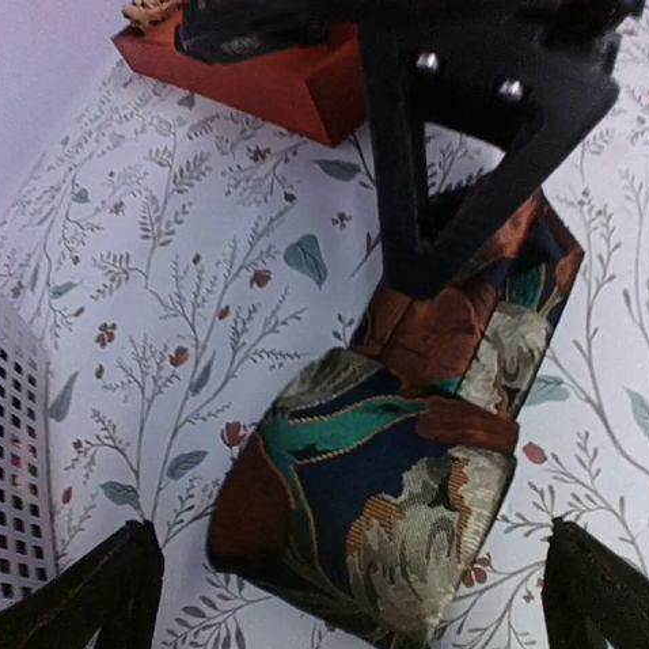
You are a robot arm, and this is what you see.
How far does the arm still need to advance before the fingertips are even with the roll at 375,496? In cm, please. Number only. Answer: 1.1
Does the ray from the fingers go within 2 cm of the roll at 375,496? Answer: yes
